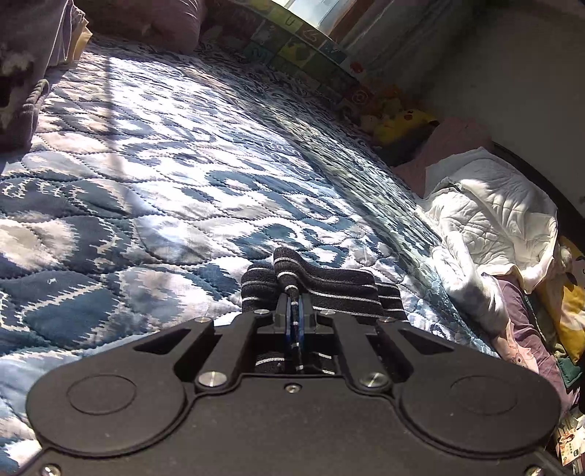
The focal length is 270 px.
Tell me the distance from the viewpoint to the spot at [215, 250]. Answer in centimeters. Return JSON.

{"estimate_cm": 20.2}

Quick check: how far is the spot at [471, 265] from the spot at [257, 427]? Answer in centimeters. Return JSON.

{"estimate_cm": 55.0}

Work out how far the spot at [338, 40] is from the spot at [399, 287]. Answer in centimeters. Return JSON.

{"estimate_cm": 157.0}

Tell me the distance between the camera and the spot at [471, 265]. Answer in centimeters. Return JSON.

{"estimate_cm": 45.9}

